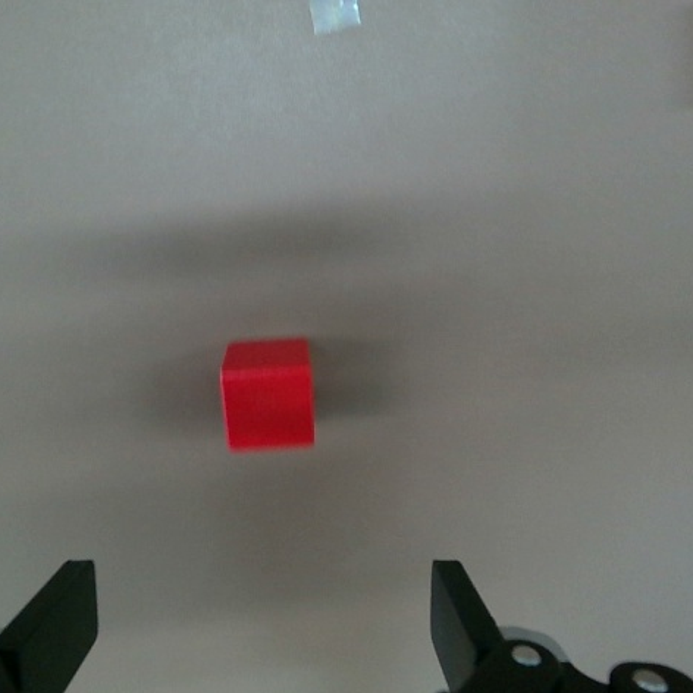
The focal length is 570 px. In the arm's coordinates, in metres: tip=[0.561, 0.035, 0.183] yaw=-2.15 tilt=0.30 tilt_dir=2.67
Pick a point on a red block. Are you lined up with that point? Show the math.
Red block: at (265, 373)
Going straight down, the gripper lands at: (271, 371)
Offset right in the image ≈ -0.003 m
Offset up in the image ≈ -0.001 m
Image right, in the arm's axes = (cos(yaw), sin(yaw)) = (cos(-2.15), sin(-2.15)) = (-0.547, -0.837)
Image up, in the arm's axes = (-sin(yaw), cos(yaw)) = (0.837, -0.547)
Move = offset right · image right + offset up · image up = -0.003 · (-0.547, -0.837) + (-0.001) · (0.837, -0.547) = (0.001, 0.003) m
Target = tip + move = (0.561, 0.035) + (0.001, 0.003) = (0.562, 0.038) m
Length of the move = √(0.001² + 0.003²) = 0.003 m
Lined up (within 0.02 m)? 0.003 < 0.02, so yes
